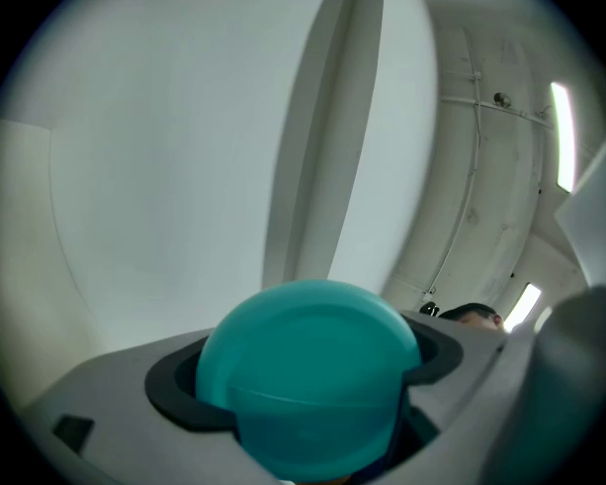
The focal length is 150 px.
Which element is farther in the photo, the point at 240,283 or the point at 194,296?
the point at 240,283

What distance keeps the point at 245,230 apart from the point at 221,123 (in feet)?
0.92

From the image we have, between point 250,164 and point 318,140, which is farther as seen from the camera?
point 318,140

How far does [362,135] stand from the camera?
336mm

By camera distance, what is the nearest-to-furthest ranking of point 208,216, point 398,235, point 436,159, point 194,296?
point 208,216 → point 194,296 → point 398,235 → point 436,159

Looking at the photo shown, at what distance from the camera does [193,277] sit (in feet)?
1.17

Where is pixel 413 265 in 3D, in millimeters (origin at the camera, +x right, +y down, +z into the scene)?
(1345, 287, 1546)

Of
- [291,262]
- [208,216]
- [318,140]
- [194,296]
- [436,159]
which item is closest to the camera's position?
[208,216]

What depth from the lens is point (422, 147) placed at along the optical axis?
76.4cm

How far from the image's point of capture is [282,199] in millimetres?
457

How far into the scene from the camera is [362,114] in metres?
0.32

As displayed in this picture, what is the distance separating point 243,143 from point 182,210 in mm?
215

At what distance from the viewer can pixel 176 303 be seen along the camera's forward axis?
0.34 meters

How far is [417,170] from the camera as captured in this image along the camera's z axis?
0.83 m

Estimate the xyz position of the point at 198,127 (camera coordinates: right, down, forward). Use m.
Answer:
(-0.225, -0.244, 0.233)

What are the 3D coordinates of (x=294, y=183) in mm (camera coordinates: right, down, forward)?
(-29, -189, 460)

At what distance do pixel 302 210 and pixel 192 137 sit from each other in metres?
0.39

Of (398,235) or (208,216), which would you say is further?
(398,235)

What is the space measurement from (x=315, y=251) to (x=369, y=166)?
33.1 centimetres

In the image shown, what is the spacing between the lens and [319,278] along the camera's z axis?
20.51 inches

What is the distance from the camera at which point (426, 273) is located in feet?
4.69

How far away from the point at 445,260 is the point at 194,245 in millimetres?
2090

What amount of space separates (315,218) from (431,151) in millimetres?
1522
